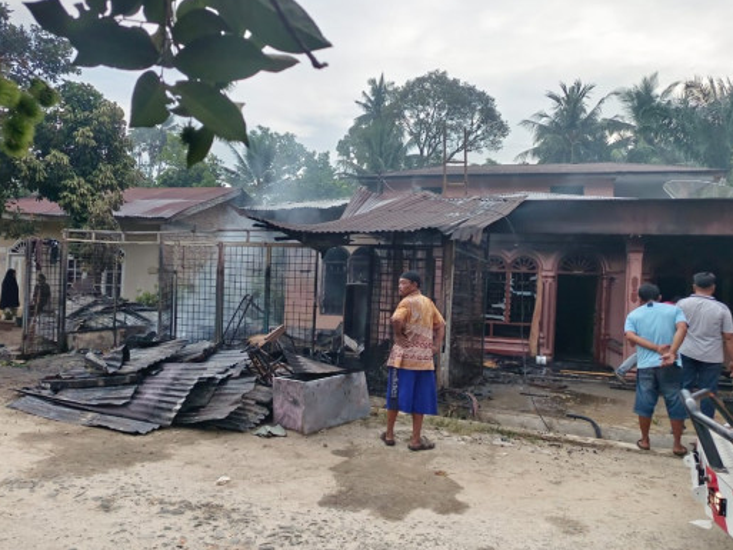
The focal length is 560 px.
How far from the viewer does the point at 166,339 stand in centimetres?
884

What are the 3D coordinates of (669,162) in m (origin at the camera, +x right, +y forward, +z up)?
(14.59, 27.66, 5.44)

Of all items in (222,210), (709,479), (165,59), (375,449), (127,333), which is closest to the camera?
(165,59)

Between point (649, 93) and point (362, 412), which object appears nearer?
point (362, 412)

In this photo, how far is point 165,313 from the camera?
34.2 ft

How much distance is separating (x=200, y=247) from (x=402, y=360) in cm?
624

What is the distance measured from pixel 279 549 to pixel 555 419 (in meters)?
4.77

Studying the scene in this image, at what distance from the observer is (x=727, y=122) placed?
2406cm

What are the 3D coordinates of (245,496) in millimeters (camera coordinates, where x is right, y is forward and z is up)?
(-898, 4046, -1634)

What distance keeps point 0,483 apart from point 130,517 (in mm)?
1256

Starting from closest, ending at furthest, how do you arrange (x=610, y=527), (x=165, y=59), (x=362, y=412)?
(x=165, y=59), (x=610, y=527), (x=362, y=412)

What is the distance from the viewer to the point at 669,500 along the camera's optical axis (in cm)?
431

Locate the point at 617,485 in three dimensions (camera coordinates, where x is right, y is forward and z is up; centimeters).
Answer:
(205, 463, -172)

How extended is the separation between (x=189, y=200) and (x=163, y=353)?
11.2 m

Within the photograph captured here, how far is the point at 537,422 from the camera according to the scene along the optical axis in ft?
22.4

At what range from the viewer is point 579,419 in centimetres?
708

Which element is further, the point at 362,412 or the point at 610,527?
the point at 362,412

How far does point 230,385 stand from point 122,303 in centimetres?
647

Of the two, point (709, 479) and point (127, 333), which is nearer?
point (709, 479)

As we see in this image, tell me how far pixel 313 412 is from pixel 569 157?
29658 millimetres

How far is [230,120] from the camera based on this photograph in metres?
0.97

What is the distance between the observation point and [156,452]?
16.3 ft

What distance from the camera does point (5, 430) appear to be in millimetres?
5370
